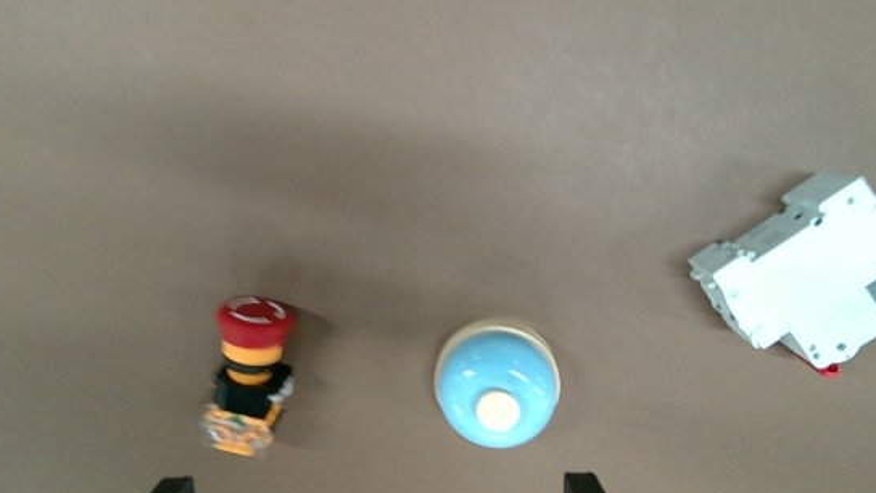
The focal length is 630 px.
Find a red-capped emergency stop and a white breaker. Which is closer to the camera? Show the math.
Red-capped emergency stop: pixel (253, 377), depth ≈ 31.6 cm
White breaker: pixel (804, 282), depth ≈ 27.3 cm
Depths: 27.3 < 31.6
Closer: white breaker
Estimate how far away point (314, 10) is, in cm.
30.2
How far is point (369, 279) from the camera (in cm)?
32.8
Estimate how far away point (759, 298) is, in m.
0.276
